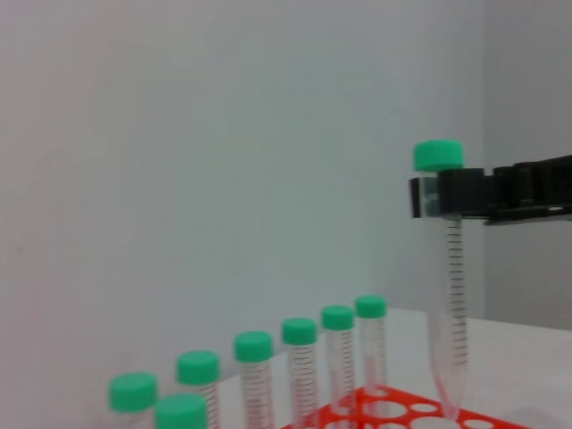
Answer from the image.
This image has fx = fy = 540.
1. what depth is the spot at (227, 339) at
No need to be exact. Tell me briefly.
55 centimetres from the camera.
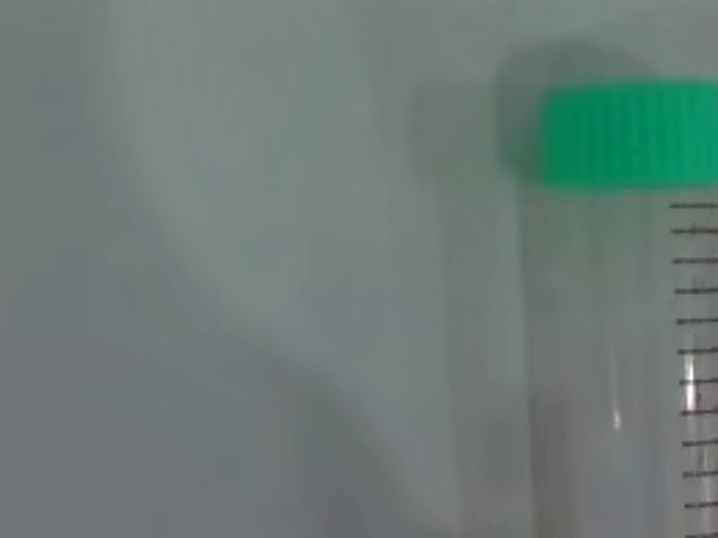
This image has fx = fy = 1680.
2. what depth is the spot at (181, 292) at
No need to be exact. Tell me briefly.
17 centimetres from the camera.
